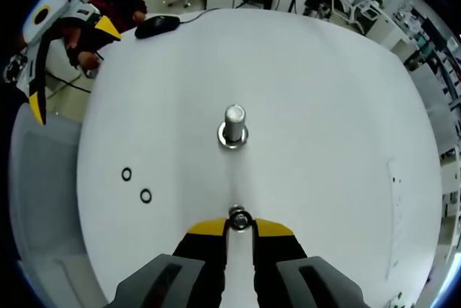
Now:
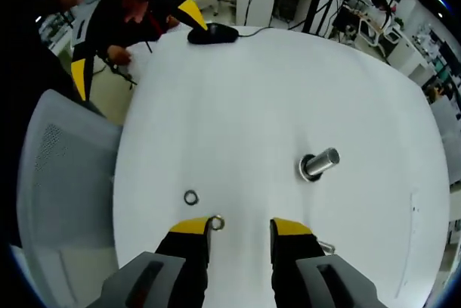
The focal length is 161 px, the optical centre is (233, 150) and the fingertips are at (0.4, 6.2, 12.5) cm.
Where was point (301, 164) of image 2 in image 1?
[223, 132]
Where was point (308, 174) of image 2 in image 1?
[230, 141]
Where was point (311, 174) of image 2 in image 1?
[232, 140]
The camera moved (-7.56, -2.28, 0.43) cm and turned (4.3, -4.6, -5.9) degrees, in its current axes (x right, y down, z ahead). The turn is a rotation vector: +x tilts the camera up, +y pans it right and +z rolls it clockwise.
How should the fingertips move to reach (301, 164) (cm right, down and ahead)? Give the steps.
In image 1: (223, 132)
Lens distortion: too large to triangulate
Depth by eye: about 18.1 cm
Right of the camera: about 8.2 cm
Down from the camera: about 1.7 cm
Offset = (right, down, depth) - fingertips = (8.2, 1.7, 18.1) - (0.4, 6.2, 12.5) = (7.8, -4.5, 5.6) cm
Would closing now pinch that exact spot? no
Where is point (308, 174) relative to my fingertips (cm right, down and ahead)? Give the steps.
In image 1: (230, 141)
Lens distortion: too large to triangulate
Depth by eye: about 17.5 cm
Right of the camera: about 8.9 cm
Down from the camera: about 2.9 cm
Offset = (right, down, depth) - fingertips = (8.9, 2.9, 17.5) - (0.4, 6.2, 12.5) = (8.5, -3.3, 5.0) cm
Would closing now pinch that exact spot? no
